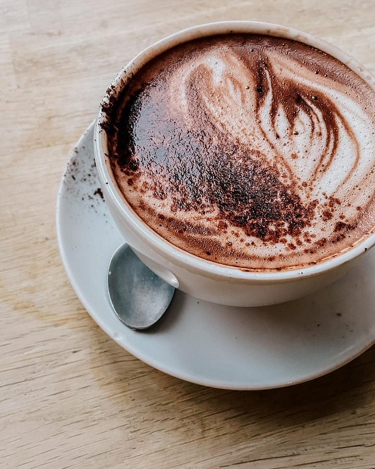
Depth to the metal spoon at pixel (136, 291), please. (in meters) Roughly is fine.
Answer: Around 0.34 m.
